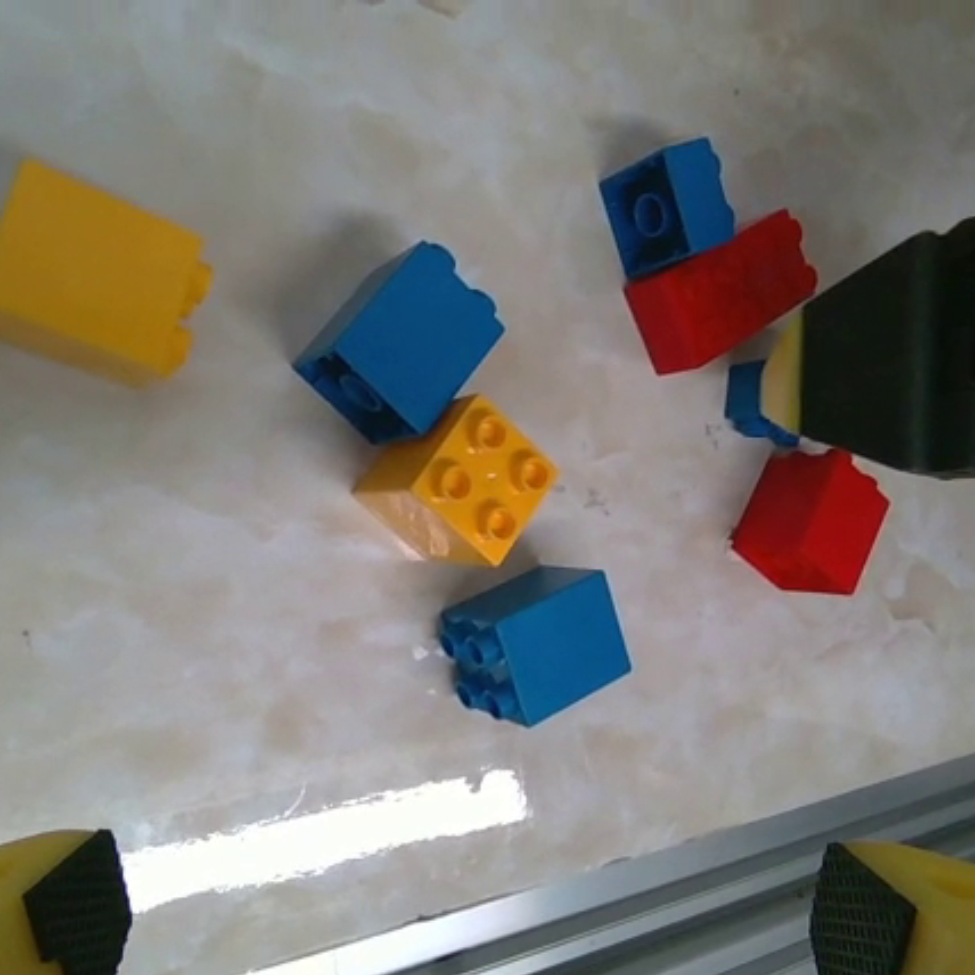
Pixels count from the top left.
the red lego located at (702, 306) from fingertips, gripper axes ... Right: 2.9 inches, up: 0.7 inches, forward: 8.7 inches
claw tip to the blue lego located at (404, 342) distance ... 6.1 inches
